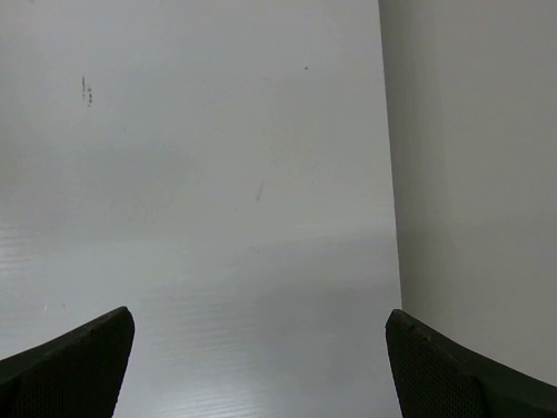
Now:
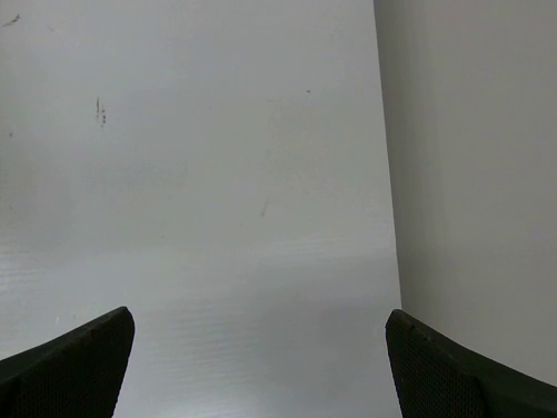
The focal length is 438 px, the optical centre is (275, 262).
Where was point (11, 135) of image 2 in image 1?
out of view
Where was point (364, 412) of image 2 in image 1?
[361, 400]
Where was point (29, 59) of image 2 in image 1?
[9, 33]
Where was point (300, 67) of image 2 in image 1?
[298, 42]
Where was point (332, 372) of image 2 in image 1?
[330, 360]
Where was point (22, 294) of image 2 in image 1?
[9, 281]
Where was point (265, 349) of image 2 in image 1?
[261, 337]
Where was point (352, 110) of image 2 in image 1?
[353, 88]
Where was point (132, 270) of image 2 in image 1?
[123, 257]
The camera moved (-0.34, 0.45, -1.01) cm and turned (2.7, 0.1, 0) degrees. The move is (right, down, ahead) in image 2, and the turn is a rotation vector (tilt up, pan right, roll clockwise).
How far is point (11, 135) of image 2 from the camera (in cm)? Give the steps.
Same point in image 1: out of view, so can't triangulate
Estimated depth: about 27.4 cm
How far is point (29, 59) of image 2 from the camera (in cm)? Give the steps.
Same point in image 1: (9, 33)
Lens distortion: small
With the camera's turn undone = (9, 33) rotated by (-2.7, -0.1, 0) degrees = (14, 58)
Disparity in x = 14 - 29 = -15 px
Pixels from centre = 14 - 275 = -261 px
Depth = (focal length * move right - pixels from centre * move ahead) / disparity = (438 * (-0.34) - (-261) * (-1.01)) / (-15) = (-148.92 - 263.61) / (-15) = -412.53 / (-15) = 27.5 cm
